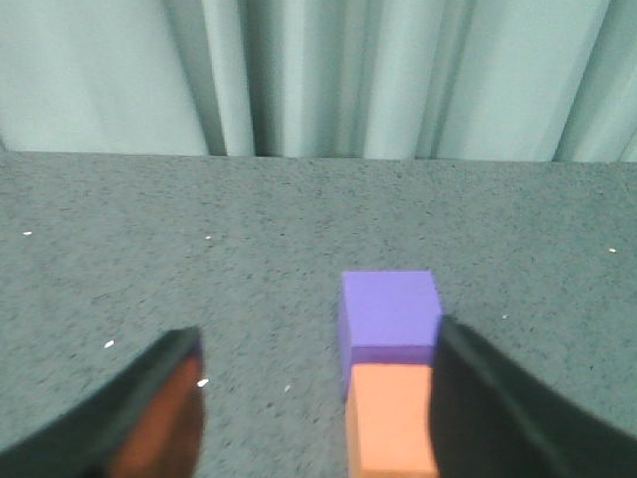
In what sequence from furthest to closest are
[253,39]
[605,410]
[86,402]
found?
[253,39], [605,410], [86,402]

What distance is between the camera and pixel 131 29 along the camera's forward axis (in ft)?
1.57

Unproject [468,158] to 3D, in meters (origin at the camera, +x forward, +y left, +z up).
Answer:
(0.597, -0.156, 0.083)

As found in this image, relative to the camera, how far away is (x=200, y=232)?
492 millimetres

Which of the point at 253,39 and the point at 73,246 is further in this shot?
the point at 253,39

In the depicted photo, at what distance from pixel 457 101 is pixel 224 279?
295mm

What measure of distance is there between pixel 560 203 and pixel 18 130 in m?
0.52

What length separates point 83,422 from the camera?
80 millimetres

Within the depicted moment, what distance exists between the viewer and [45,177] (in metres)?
0.53

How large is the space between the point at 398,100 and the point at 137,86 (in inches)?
9.43

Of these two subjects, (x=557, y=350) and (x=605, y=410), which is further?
(x=557, y=350)

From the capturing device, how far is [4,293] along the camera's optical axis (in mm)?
435

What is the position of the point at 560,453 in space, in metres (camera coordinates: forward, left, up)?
(0.072, -0.030, -0.026)

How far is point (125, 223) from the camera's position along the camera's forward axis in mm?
496

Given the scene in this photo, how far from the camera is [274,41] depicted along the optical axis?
0.52 meters

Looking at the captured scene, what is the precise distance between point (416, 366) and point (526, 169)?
318mm

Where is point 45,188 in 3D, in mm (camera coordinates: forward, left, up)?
(523, 249, 46)

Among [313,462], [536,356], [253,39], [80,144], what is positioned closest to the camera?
[313,462]

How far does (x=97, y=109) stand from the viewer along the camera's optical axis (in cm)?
53.6

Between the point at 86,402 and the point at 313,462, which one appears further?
the point at 313,462

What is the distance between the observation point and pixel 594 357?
0.42 meters

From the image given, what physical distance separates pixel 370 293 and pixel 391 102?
0.23 metres

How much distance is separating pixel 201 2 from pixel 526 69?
0.29 metres
